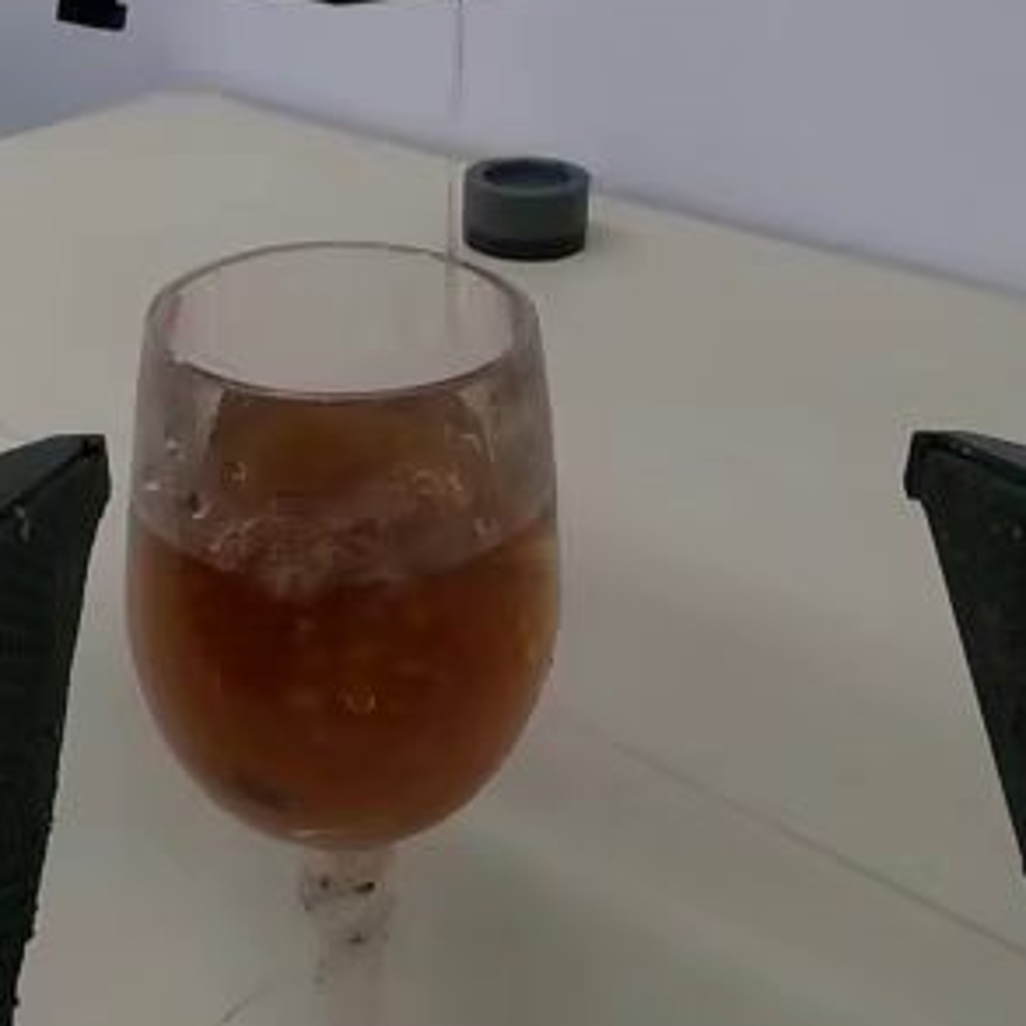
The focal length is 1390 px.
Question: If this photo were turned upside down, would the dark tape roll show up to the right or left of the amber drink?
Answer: left

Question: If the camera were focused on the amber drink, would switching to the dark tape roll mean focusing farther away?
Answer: yes

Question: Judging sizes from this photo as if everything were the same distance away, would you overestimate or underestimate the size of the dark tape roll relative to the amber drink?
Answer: underestimate

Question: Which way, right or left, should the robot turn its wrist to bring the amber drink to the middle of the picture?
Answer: left

